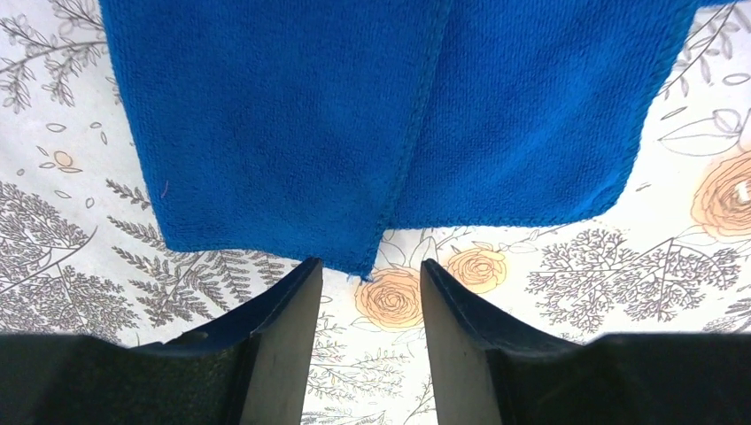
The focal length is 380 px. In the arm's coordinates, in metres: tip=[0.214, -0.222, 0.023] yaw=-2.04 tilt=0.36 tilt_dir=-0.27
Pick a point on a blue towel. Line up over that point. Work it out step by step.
Blue towel: pixel (340, 119)
Going straight down, the gripper lands at: (374, 241)
Error right in the image ≈ -0.012 m
Error up in the image ≈ 0.053 m
Image right, in the arm's axes = (cos(yaw), sin(yaw)) = (cos(-2.04), sin(-2.04)) = (-0.452, -0.892)
Image up, in the arm's axes = (-sin(yaw), cos(yaw)) = (0.892, -0.452)
Move = error right × image right + error up × image up = -0.012 × (-0.452, -0.892) + 0.053 × (0.892, -0.452) = (0.053, -0.013) m
Target = tip + move = (0.214, -0.222) + (0.053, -0.013) = (0.267, -0.235) m
Distance to move = √(0.053² + (-0.013)²) = 0.055 m
Already lined up (within 0.02 m)? 0.055 ≥ 0.02, so no
